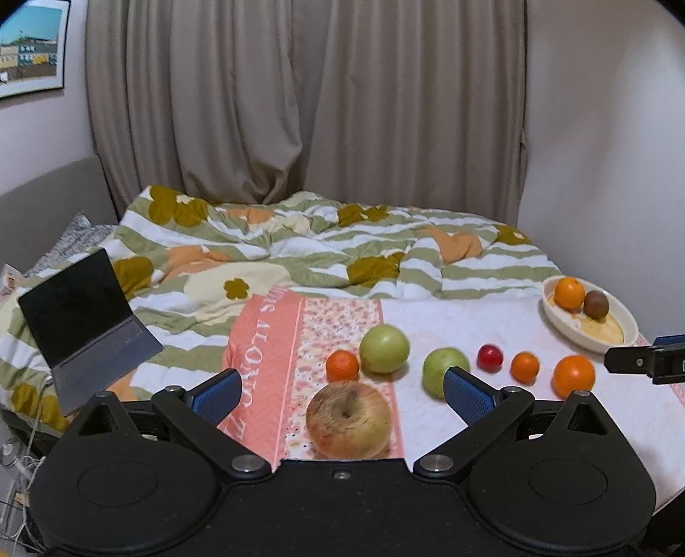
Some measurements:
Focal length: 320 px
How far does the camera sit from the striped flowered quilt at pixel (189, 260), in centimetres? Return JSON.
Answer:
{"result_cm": 87.1}
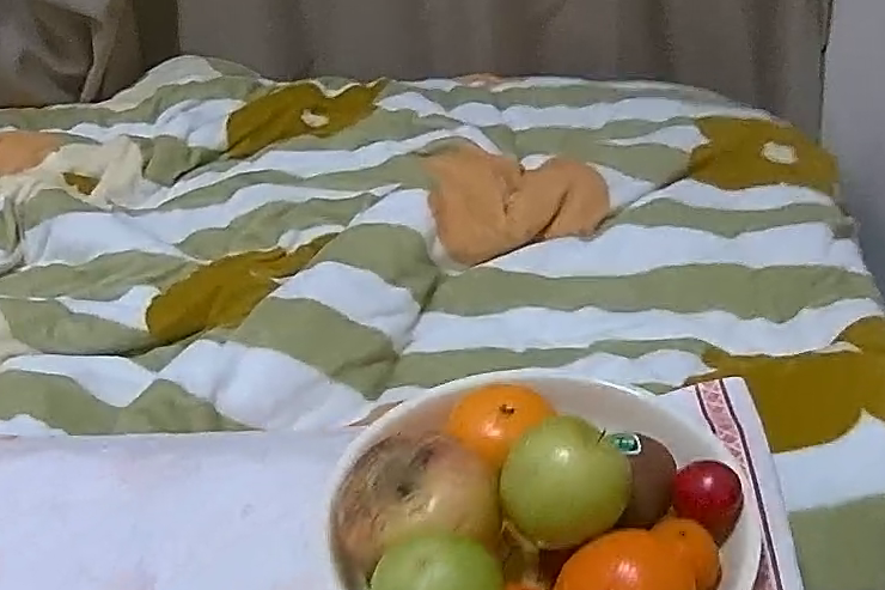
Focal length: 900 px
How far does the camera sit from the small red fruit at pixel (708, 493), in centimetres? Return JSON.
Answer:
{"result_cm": 38.3}
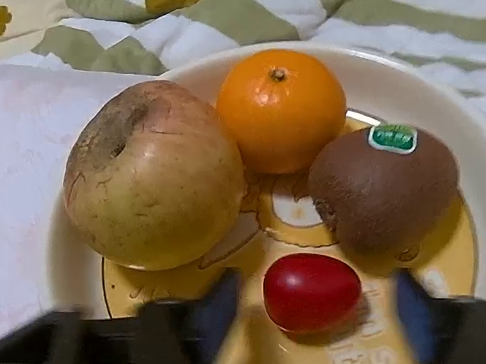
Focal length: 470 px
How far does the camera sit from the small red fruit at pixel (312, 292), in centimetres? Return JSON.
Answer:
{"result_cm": 12.9}
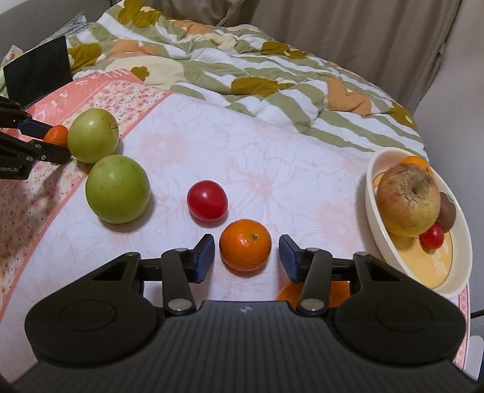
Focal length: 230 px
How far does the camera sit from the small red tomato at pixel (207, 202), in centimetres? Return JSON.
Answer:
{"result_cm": 16.7}
